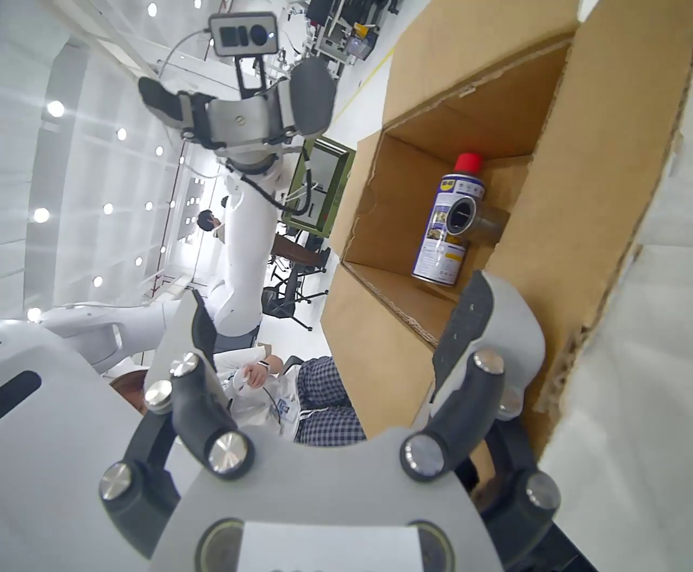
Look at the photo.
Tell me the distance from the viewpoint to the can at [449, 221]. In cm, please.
34.2 centimeters

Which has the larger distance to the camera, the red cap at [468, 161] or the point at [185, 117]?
the red cap at [468, 161]

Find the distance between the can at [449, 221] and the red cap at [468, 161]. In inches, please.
4.3 inches

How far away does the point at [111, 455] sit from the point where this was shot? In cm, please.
25.2 centimeters

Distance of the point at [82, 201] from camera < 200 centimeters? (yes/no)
no

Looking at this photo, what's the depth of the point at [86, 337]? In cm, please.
41.5 centimeters

